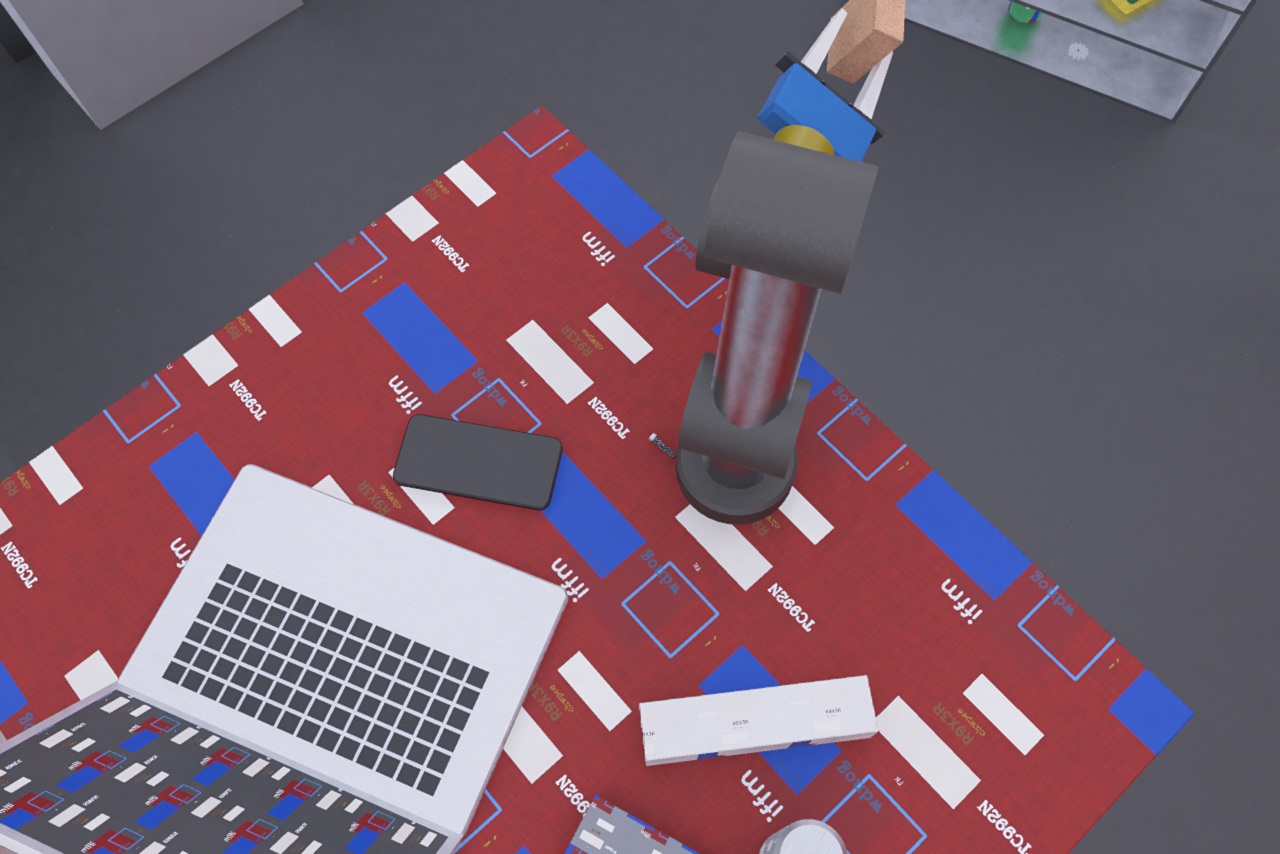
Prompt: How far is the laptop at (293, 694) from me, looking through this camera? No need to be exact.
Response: 37 inches.

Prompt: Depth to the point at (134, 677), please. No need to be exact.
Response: 38 inches.

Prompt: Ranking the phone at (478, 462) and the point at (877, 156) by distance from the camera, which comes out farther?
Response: The point at (877, 156).

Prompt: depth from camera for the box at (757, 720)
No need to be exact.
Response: 36 inches.

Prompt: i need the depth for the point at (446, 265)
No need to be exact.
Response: 45 inches.

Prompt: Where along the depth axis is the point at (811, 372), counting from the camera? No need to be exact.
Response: 42 inches.

